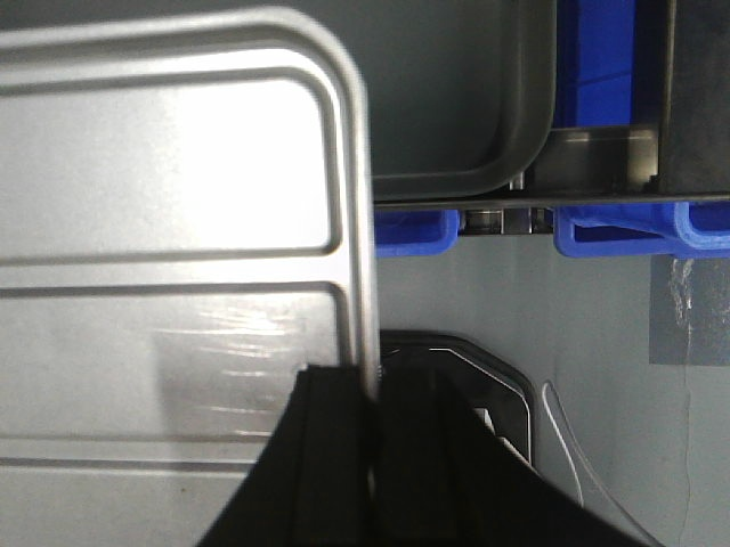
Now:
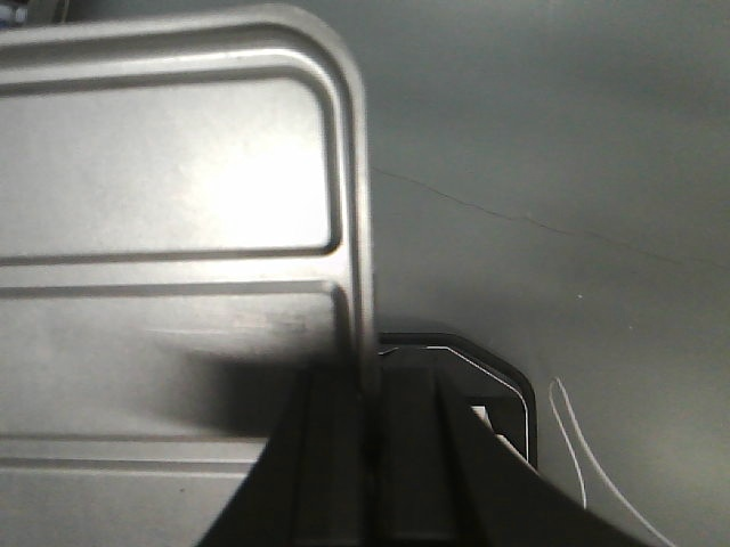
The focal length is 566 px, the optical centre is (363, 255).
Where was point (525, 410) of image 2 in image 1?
[527, 413]
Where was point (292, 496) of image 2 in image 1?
on the gripper
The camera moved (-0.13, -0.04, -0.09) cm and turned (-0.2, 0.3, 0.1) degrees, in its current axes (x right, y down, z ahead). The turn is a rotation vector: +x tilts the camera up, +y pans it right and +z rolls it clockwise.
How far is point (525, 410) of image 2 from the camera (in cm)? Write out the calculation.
Match in image 1: (527, 413)
Lens distortion: small
Without the rotation = (527, 413) rotated by (0.2, -0.3, -0.1) degrees = (524, 410)
Disparity in x = 524 - 525 = -1 px, too small to triangulate
Depth by eye: about 93.1 cm
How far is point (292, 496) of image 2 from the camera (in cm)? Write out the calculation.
Match in image 1: it moves with the camera, so can't triangulate
Depth by eye: about 7.7 cm
